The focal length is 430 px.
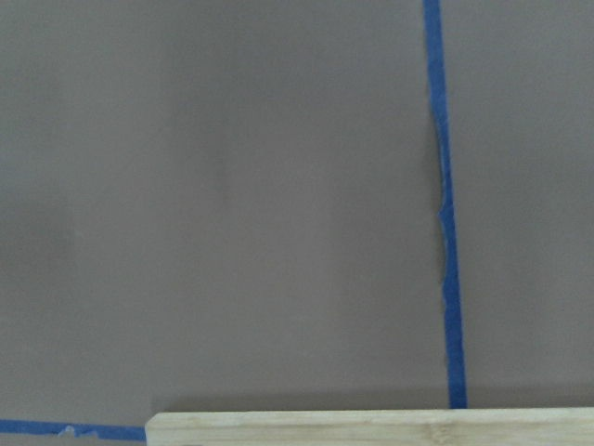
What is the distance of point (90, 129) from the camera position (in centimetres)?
31.2

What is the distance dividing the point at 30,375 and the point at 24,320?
42 millimetres

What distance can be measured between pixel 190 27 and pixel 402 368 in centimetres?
26.5

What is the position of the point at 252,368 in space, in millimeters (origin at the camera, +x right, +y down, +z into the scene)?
(-30, 98, 287)

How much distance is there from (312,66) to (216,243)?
13.3 cm

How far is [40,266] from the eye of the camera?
32.2cm

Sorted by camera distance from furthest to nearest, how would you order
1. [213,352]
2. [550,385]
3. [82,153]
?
[82,153]
[213,352]
[550,385]

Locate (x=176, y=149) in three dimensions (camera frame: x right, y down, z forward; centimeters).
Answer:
(-8.4, -5.0, 29.8)

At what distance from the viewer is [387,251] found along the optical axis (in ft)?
0.877

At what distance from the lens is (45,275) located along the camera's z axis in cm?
32.1

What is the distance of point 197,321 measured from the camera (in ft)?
0.968

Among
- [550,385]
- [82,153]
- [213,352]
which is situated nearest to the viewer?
[550,385]

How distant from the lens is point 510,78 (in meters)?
0.252

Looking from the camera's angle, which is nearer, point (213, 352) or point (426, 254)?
point (426, 254)

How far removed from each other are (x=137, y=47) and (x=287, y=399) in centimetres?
26.3

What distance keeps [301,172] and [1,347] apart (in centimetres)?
26.9

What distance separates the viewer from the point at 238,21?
0.944 ft

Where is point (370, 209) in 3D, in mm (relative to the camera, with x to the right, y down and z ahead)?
(46, -8, 269)

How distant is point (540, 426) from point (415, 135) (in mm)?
178

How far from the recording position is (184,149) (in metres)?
0.296

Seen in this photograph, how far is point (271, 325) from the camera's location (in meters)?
0.284

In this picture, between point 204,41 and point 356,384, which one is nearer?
point 356,384
